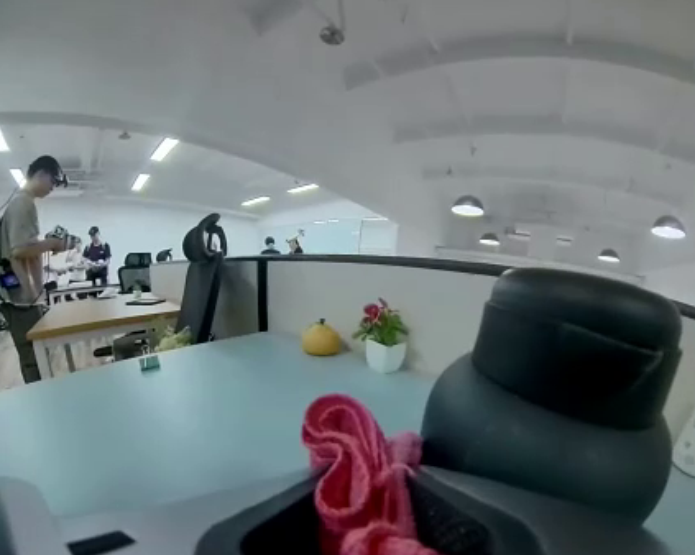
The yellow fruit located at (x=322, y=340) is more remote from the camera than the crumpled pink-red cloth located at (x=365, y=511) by 527 millimetres.
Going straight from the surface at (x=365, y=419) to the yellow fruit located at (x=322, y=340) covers 511 millimetres.
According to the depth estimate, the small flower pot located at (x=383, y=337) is 495 millimetres from the camera.
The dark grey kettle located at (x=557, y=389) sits 60 millimetres from the camera.
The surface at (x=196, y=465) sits 206 millimetres from the camera.
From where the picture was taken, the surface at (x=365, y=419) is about 90 millimetres away.
